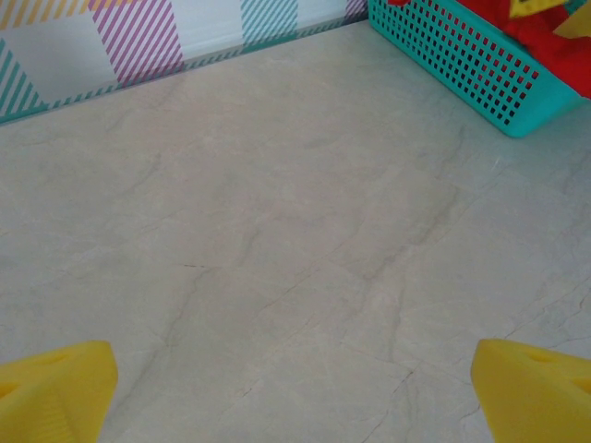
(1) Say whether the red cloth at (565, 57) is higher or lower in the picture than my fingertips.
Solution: higher
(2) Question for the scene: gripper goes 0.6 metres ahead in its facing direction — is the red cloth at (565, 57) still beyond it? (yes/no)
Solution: no
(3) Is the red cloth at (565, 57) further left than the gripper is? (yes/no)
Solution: no
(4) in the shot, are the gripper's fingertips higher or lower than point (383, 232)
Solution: lower
